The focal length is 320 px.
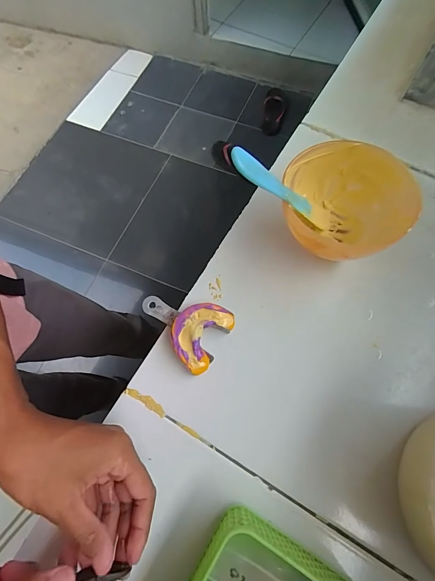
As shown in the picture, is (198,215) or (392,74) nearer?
(392,74)

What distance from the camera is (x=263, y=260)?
0.41 m

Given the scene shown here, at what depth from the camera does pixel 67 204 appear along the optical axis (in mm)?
1391

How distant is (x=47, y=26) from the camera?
1.89 meters

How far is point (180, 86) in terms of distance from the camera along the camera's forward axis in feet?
5.21

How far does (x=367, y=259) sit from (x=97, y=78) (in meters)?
1.92

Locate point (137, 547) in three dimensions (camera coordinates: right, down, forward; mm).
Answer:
(-59, 189, 235)

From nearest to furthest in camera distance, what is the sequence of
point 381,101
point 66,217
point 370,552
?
point 370,552 < point 381,101 < point 66,217

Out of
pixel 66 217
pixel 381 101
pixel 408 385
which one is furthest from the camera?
pixel 66 217

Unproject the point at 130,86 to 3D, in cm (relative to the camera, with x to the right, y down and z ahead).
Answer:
(-45.5, -106.1, 165.7)

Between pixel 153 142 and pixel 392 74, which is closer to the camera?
pixel 392 74

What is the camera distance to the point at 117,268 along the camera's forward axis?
1.30 meters

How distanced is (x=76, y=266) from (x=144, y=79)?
1.06 m

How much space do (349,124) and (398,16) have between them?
195mm

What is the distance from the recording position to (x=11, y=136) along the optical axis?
5.316 ft

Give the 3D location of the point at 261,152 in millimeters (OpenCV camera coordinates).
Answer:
(205, -638, 1474)

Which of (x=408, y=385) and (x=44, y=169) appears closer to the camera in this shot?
(x=408, y=385)

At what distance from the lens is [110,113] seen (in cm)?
158.8

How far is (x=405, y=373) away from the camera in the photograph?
31.4 centimetres

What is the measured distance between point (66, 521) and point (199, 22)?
6.458 ft

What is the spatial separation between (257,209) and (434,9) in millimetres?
440

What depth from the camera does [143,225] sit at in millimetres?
1518

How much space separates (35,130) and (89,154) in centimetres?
36.6
